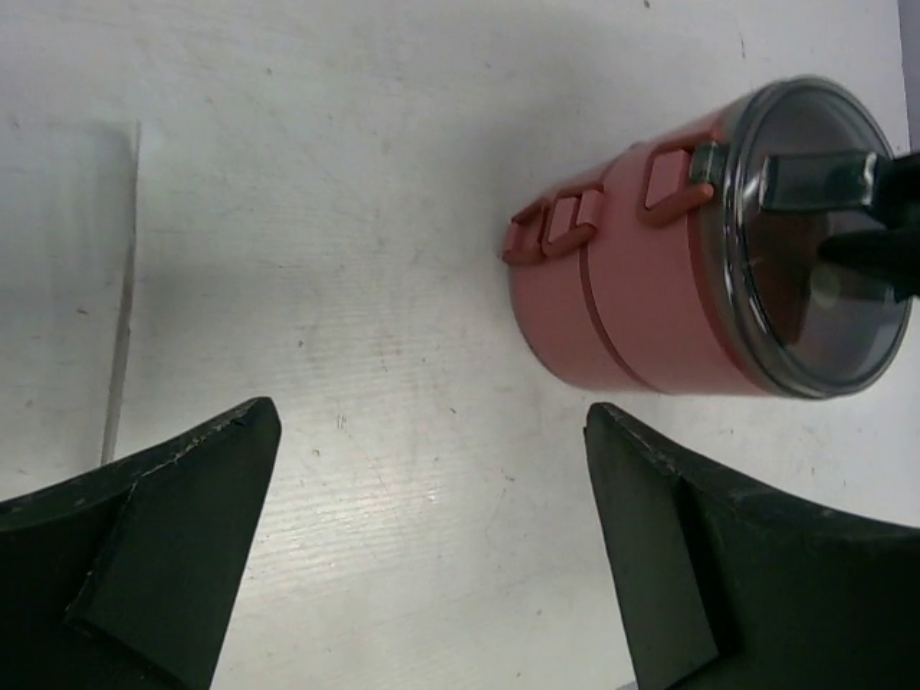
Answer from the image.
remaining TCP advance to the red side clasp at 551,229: 0.149 m
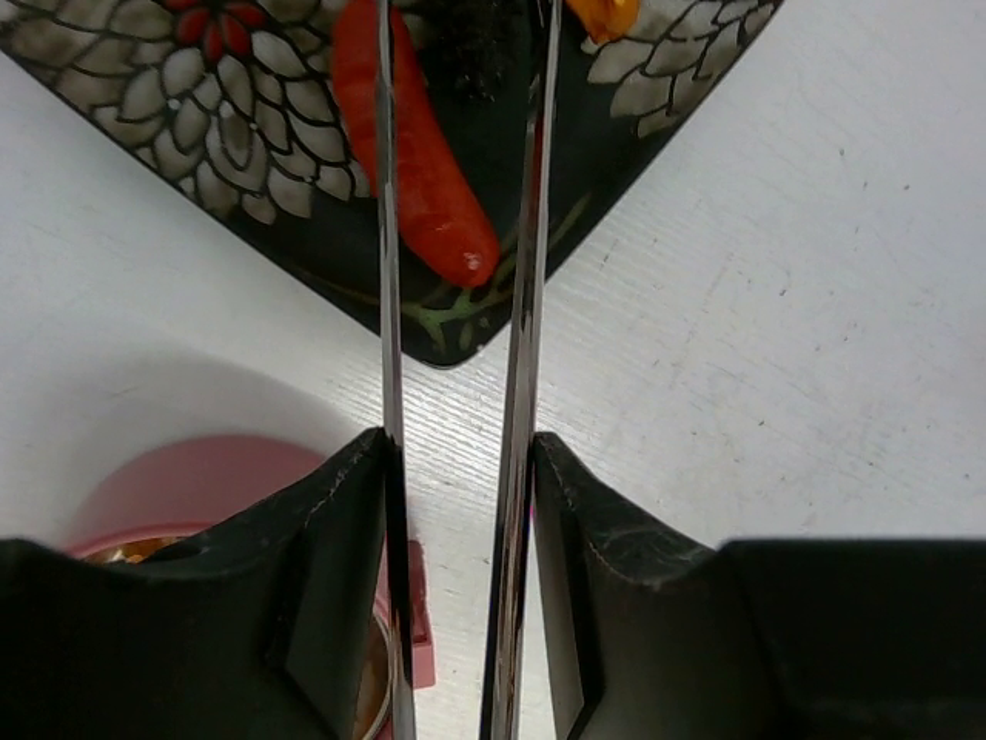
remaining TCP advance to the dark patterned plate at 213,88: 0.112 m
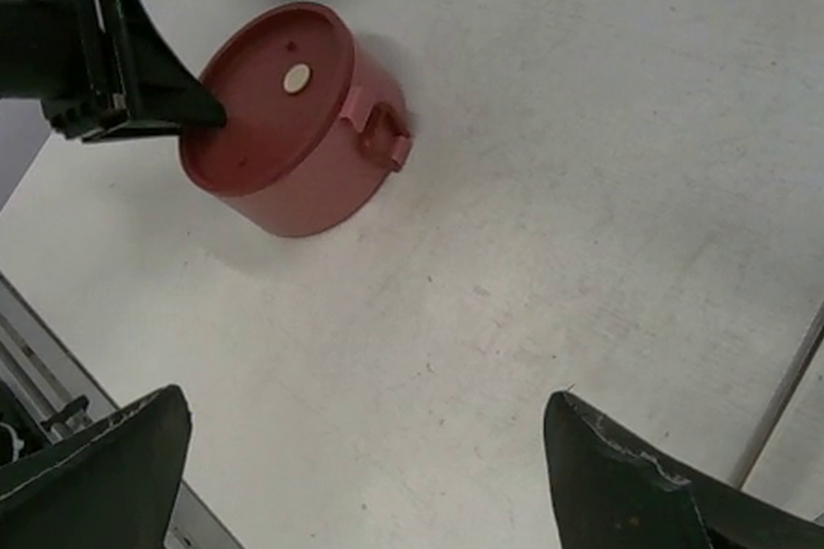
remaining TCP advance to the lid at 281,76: 0.360 m
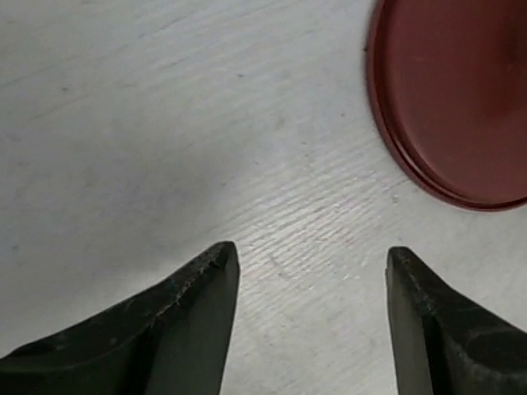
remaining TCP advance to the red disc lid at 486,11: 0.145 m
